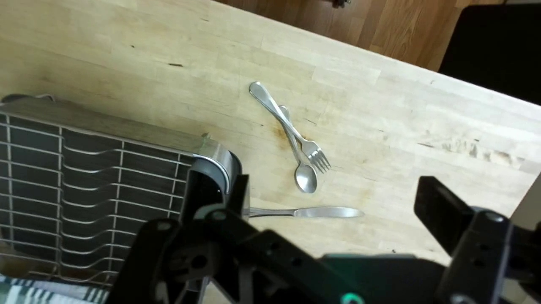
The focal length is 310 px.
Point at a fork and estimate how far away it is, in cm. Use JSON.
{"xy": [310, 149], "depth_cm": 53.9}
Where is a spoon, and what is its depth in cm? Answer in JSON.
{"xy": [305, 172], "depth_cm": 55.4}
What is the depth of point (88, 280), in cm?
53.5
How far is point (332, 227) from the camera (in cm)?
60.6
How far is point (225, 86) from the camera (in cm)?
49.5
